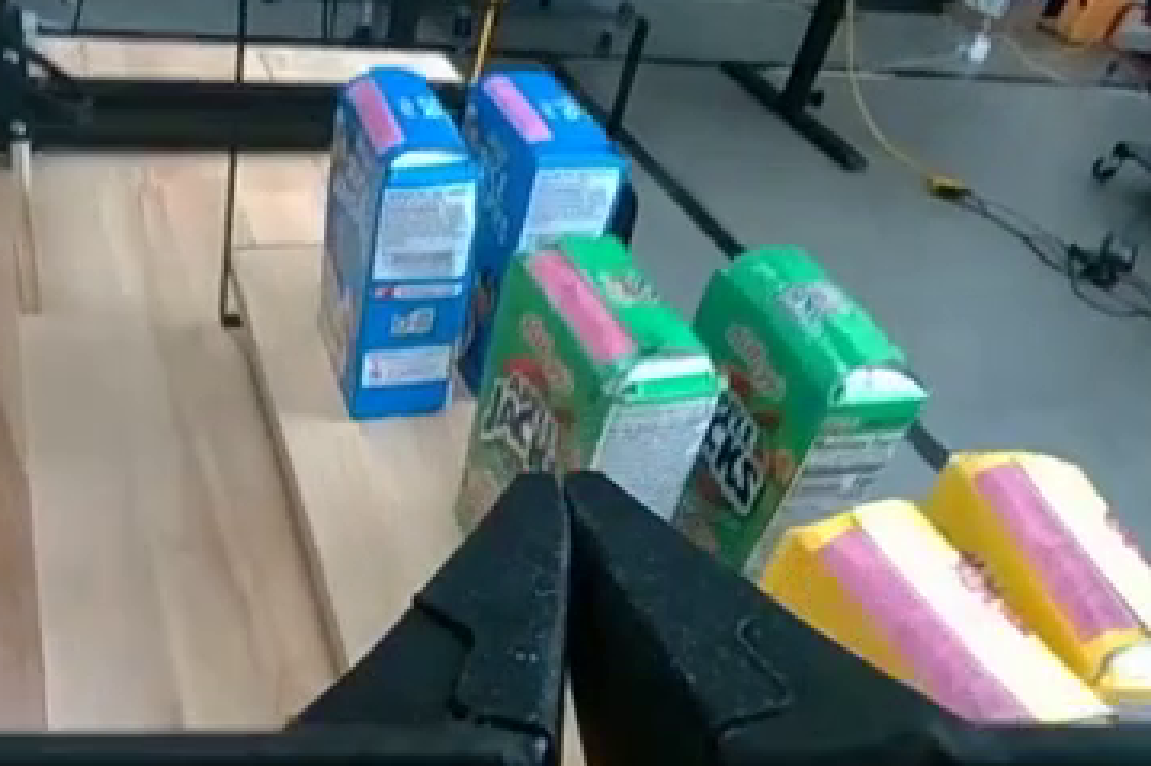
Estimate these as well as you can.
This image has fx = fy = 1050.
The straight-line distance between the blue cereal box near <405, 177> and the green cereal box near <597, 392> is 5 inches.
The green cereal box near <597, 392> lies at roughly 12 inches from the camera.
Judging from the image, the blue cereal box near <405, 177> is about 5 inches long.
